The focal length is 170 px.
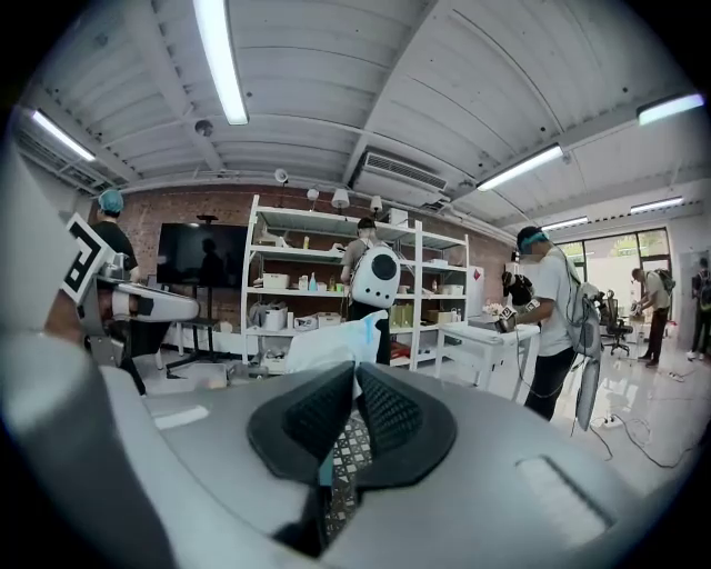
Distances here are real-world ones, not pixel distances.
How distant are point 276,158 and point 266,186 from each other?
0.43m

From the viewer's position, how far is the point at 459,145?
1.53m

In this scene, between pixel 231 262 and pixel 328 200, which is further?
pixel 328 200

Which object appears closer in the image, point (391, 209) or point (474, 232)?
point (391, 209)

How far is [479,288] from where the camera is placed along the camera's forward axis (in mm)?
2431

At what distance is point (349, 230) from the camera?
2146 millimetres

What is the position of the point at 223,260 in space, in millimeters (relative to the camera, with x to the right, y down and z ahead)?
(-1478, -233, 1533)

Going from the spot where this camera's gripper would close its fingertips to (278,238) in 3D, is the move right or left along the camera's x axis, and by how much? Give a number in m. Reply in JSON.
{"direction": "left", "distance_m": 0.846}

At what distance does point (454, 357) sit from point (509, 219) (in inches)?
148.32

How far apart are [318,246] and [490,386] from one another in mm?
2799

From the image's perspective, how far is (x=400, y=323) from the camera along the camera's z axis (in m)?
1.99

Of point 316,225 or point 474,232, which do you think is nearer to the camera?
point 316,225

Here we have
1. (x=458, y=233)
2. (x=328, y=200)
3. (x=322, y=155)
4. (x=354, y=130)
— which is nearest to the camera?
(x=354, y=130)

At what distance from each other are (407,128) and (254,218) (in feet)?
6.28

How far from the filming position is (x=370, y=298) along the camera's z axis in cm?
105.7

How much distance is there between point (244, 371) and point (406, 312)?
1887 millimetres

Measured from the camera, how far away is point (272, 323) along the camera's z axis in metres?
1.47

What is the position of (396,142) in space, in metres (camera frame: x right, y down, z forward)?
(0.393, -1.489, 1.469)

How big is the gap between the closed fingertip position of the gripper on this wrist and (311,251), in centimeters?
168.2

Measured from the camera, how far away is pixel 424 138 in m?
1.55

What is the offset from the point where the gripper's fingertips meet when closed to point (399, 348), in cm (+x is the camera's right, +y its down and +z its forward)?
(54.8, 84.4, 203.6)

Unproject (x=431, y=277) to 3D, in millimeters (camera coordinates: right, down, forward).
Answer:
(1241, -81, 2744)

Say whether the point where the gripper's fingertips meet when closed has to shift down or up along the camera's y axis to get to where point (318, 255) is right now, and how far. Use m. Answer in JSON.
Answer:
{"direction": "up", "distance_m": 0.334}

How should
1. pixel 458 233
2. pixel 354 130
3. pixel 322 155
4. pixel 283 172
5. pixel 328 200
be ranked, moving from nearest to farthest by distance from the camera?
pixel 354 130 < pixel 283 172 < pixel 322 155 < pixel 328 200 < pixel 458 233

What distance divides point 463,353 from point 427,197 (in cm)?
224.1

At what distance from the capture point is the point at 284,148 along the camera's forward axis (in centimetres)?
176.6

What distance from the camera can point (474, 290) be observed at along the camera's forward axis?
94.02 inches
